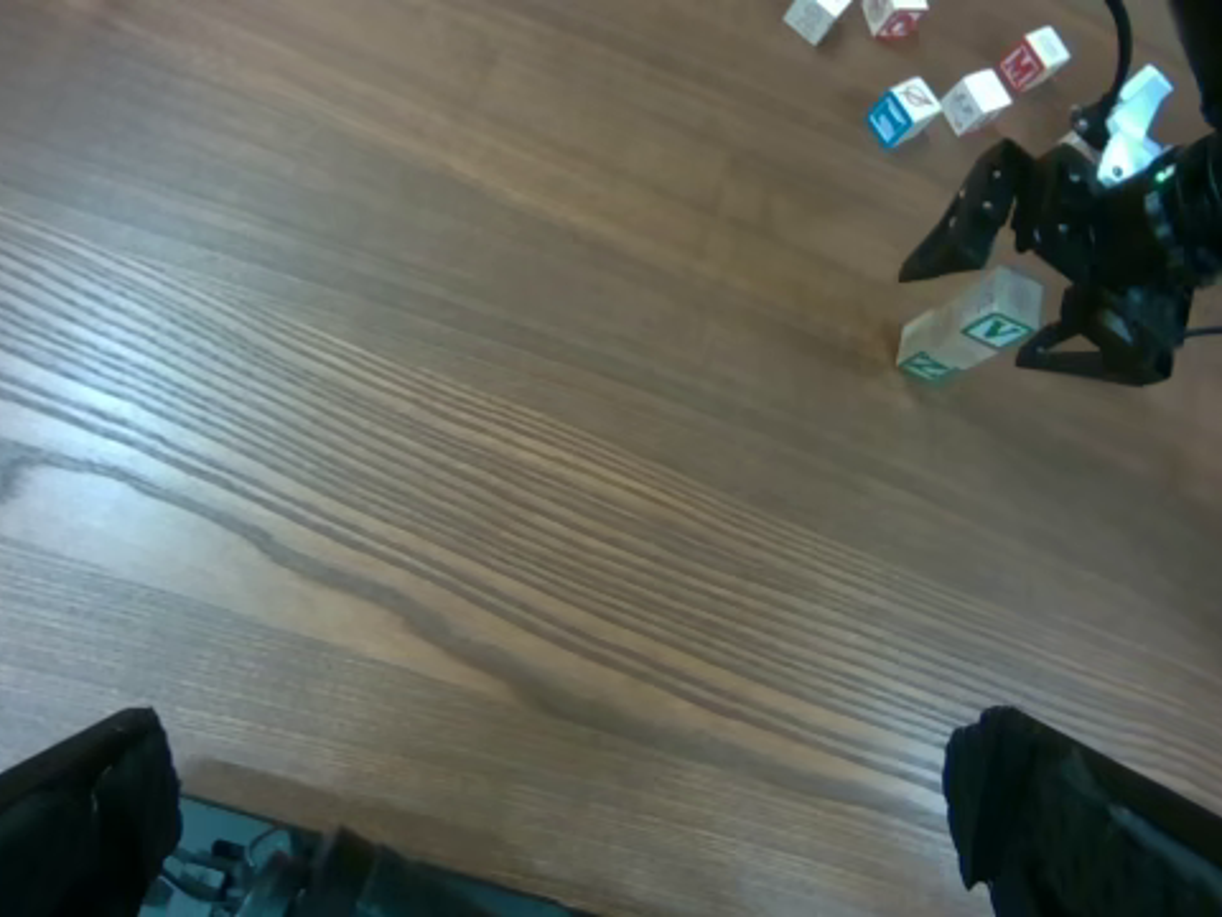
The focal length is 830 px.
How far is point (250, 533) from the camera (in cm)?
40.8
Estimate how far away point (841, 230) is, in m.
0.55
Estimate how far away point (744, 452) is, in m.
0.49
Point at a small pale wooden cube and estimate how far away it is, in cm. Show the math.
Pixel: (989, 319)
Opposite edges: (904, 370), (1040, 285)
Size in pixels = √((1040 − 904)² + (370 − 285)²) = 160 px
Physical size ≈ 9.5 cm
Depth = focal length × physical size ÷ size in pixels = 830 × 9.5 ÷ 160 = 49.3 cm
